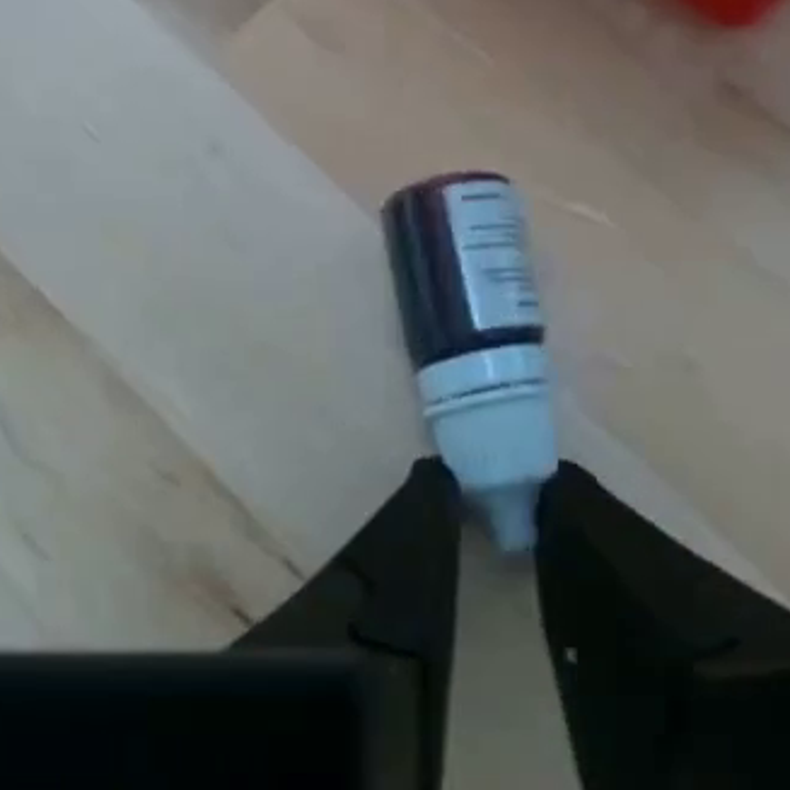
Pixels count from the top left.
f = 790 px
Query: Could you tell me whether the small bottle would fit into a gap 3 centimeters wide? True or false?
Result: true
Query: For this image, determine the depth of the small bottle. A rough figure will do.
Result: approximately 10 centimeters
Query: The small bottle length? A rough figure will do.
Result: approximately 5 centimeters
